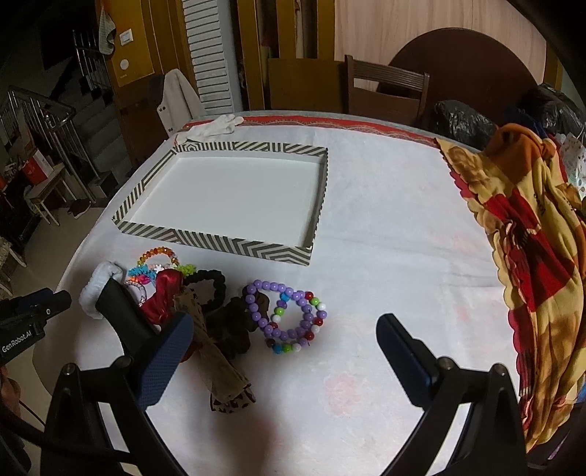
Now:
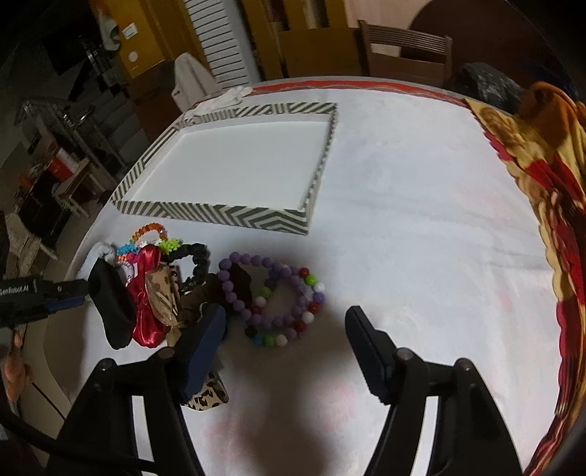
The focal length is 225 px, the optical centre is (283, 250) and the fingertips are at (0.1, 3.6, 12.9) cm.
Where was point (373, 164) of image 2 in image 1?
[358, 205]
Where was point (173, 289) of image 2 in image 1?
[199, 310]
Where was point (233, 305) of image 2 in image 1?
[258, 322]
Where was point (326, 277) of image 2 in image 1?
[326, 299]
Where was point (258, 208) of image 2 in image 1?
[273, 244]
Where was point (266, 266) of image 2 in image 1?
[280, 290]
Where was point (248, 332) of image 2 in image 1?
[268, 343]
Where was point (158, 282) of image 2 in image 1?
[186, 304]
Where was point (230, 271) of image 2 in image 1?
[255, 295]
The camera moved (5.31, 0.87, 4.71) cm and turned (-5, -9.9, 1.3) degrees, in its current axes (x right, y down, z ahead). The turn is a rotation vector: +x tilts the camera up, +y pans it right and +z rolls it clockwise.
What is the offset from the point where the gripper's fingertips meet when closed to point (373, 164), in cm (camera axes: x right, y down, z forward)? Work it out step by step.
In image 1: (358, 205)
Lens distortion: too large to triangulate
Estimated depth ≈ 24.7 cm
Right of the camera ≈ 11.2 cm
Down from the camera ≈ -10.7 cm
From the fingertips = (right, down, depth) - fingertips = (11.2, -10.7, 24.7) - (0.1, 3.6, 12.9) = (11.1, -14.3, 11.8) cm
Between the fingers? no
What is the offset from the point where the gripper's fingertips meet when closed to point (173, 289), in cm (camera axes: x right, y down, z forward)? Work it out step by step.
In image 1: (199, 310)
Lens distortion: large, but it has little effect on this depth
With the camera's turn undone = (199, 310) rotated by (5, 9.9, -1.3) degrees = (243, 288)
Parallax in x = 243 - 173 = 70 px
Pixels from centre = 243 - 283 = -40 px
Depth = (focal length × move right - pixels from centre × move ahead) / parallax = (225 × 5.31 - (-40) × 4.71) / 70 = (1194.75 - (-188.4)) / 70 = 1383.15 / 70 = 19.8 cm
Right of the camera ≈ -10.7 cm
Down from the camera ≈ 3.8 cm
From the fingertips = (right, down, depth) - fingertips = (-10.7, 3.8, 19.8) - (0.1, 3.6, 12.9) = (-10.8, 0.2, 6.9) cm
Between the fingers? no
